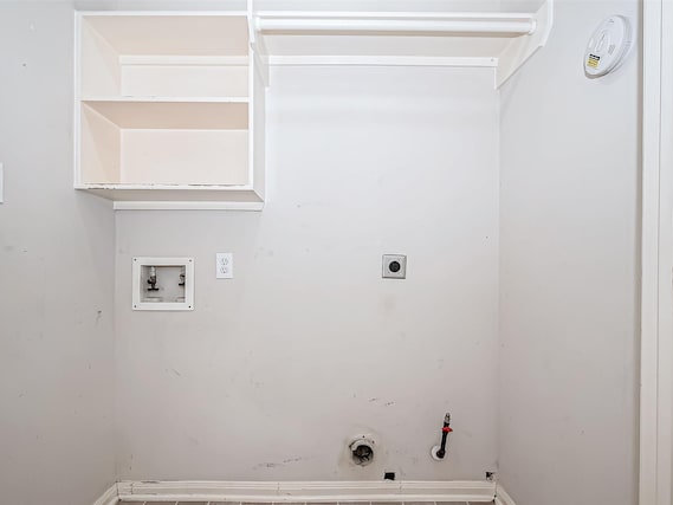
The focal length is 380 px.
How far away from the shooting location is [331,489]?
1718 mm

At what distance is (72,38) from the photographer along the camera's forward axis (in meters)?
1.32

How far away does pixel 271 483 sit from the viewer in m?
1.71

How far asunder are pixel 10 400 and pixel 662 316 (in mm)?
1745

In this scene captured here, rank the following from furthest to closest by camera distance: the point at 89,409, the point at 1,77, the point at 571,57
the point at 89,409, the point at 571,57, the point at 1,77

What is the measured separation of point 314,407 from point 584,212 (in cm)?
130

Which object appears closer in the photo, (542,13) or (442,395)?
(542,13)

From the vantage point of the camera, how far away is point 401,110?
66.9 inches

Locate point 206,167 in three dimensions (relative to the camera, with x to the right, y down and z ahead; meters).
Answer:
(-0.58, -0.38, 1.66)

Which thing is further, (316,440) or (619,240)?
(316,440)

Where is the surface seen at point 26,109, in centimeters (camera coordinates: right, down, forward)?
(-95, -44, 111)

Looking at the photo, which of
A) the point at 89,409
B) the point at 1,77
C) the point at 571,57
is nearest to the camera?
the point at 1,77

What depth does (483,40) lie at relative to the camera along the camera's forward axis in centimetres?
157

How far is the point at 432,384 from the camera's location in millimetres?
1728

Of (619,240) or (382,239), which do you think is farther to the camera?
(382,239)

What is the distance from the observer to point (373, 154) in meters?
1.70

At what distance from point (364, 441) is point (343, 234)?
0.93 metres

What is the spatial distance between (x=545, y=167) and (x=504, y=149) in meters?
0.34

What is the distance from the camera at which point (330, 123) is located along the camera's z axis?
5.53ft

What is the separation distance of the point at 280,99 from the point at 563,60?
1069 mm

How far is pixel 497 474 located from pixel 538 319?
83cm

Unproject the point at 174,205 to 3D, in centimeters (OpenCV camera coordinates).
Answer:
(-72, -21, 165)

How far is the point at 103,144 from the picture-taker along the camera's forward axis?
150 cm
